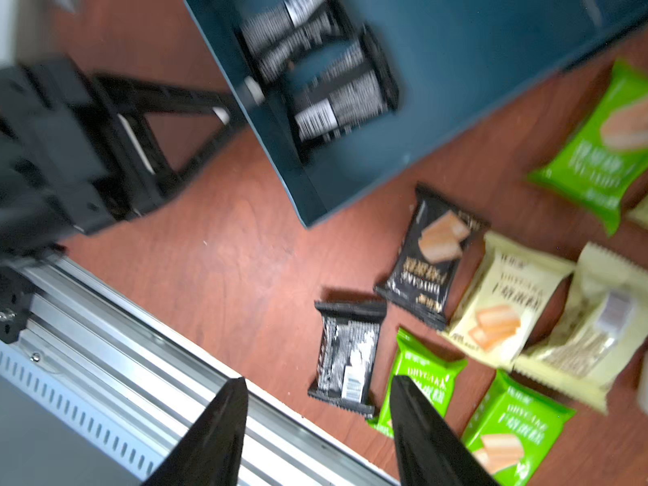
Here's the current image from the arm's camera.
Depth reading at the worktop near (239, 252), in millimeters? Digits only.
235

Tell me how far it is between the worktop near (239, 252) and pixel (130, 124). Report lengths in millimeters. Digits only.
118

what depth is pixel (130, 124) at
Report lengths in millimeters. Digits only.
141

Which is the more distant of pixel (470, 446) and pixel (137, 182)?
pixel (470, 446)

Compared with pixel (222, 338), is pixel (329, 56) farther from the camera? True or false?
false

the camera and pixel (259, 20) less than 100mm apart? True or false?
false

